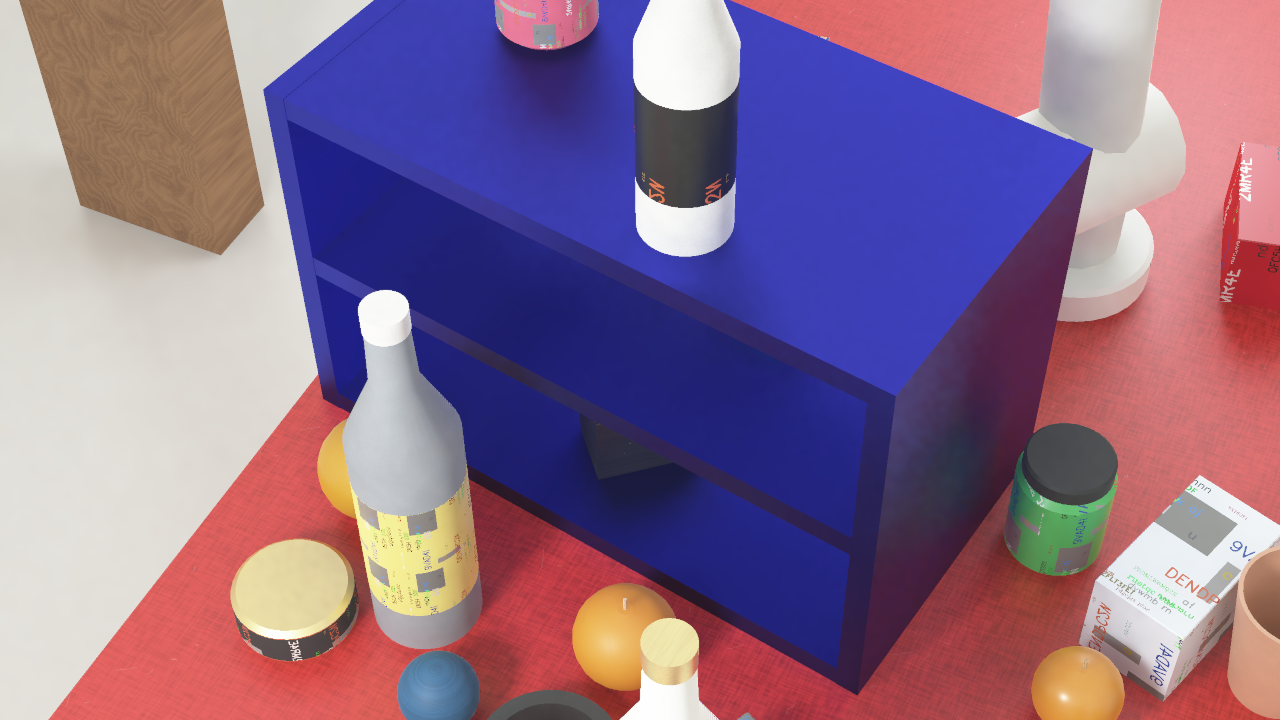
- How long would a straight line from the ball @ <438, 688> to pixel <265, 590> be? Answer in cm. Number only.
= 16
- What is the direct line distance between the box @ <1176, 587> and the jar @ <1061, 499>? Answer in cm. Number only.
= 9
- The jar @ <1061, 499> closer than 60 centimetres to the lens?
= no
- How far is pixel <106, 691> to pixel <21, 215>? Answer in cm. Number only.
= 141
- For the bottle @ <410, 489> and pixel <1082, 389>, whose distance to the camera is larger?
= pixel <1082, 389>
- How far does the camera sit from the ball @ <438, 688>? Answer in cm. Number only.
= 130
- What is the distance between the camera and the box @ <1176, 587>? Answer in cm. Number only.
= 132
- Depth estimate for pixel <106, 691>, please. Answer in cm. Number only.
= 136
